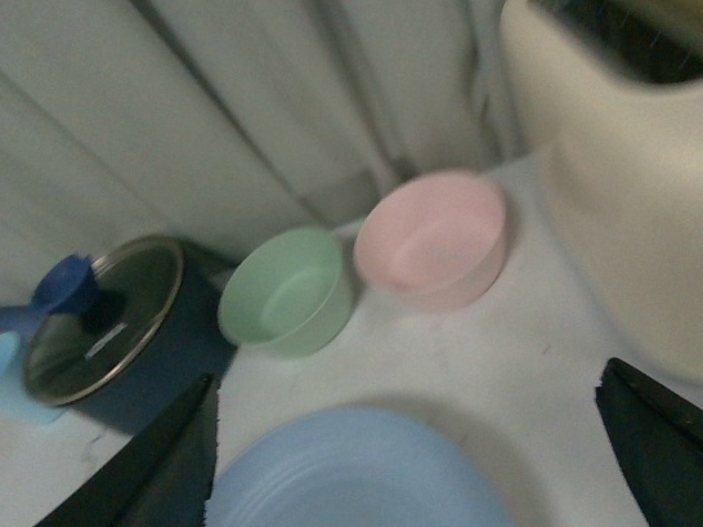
wrist image vertical delta from the tool axis to the light blue plate at pixel x=354, y=486 - 8 inches down.
fingertips to the light blue plate at pixel x=354, y=486 along approach axis - 5 inches.
